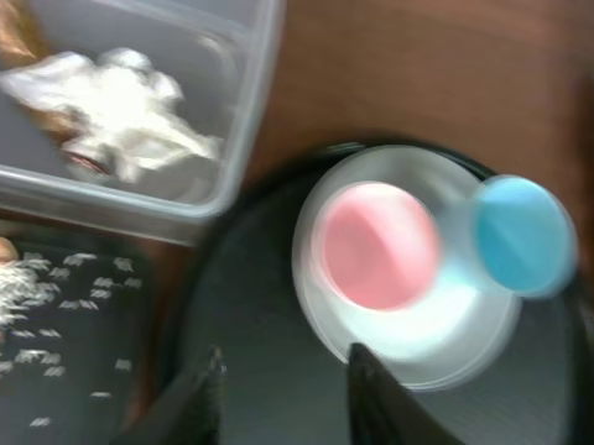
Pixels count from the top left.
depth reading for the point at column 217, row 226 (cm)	29
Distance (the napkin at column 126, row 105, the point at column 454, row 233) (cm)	24
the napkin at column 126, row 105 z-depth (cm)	26
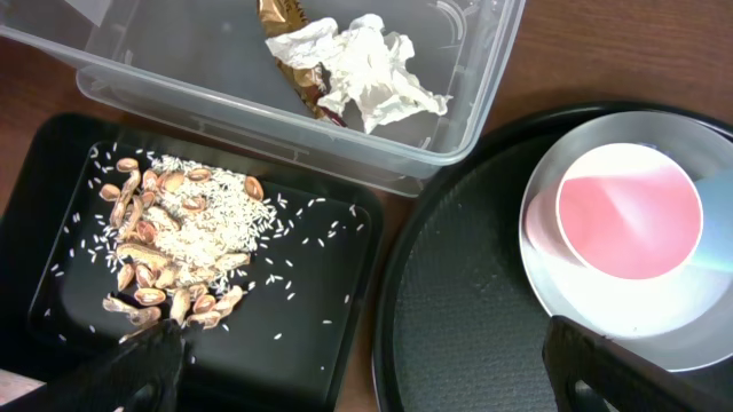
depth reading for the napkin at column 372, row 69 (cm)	27
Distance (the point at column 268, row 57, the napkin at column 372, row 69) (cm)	11
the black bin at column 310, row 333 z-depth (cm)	28
